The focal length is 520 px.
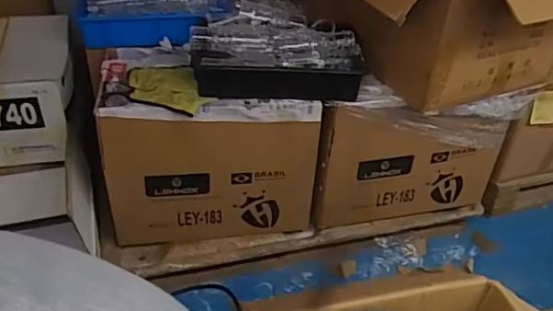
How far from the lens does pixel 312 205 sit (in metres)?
1.467

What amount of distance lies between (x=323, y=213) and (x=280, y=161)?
9.74 inches

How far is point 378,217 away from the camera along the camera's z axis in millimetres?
1552

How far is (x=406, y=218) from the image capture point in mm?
1566

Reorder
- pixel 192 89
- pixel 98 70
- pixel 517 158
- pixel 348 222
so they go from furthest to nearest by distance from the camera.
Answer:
pixel 517 158 → pixel 348 222 → pixel 98 70 → pixel 192 89

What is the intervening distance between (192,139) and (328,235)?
528 mm

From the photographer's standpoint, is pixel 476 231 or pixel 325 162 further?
pixel 476 231

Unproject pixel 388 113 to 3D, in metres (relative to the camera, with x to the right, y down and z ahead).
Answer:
(0.280, -0.105, 1.304)

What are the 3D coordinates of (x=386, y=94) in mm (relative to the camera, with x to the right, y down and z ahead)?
(277, -154, 1312)

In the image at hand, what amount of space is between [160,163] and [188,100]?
0.204 meters

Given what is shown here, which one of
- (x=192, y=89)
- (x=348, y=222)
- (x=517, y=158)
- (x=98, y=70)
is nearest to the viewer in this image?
(x=192, y=89)

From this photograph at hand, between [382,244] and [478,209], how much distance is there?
1.054ft

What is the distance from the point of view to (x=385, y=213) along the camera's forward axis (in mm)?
1545

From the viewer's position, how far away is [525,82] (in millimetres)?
1303

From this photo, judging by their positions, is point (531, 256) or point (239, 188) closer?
point (239, 188)

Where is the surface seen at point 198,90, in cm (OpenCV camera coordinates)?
(-18.9, -15.7, 126.5)

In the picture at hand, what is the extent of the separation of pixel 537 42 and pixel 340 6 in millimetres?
519

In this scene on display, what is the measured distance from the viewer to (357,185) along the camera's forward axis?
1461mm

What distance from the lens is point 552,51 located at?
123.7cm

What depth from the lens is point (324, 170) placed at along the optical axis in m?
1.400

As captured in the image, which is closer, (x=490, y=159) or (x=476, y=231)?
(x=490, y=159)

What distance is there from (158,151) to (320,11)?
0.634 m

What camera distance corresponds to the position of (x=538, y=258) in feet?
5.439
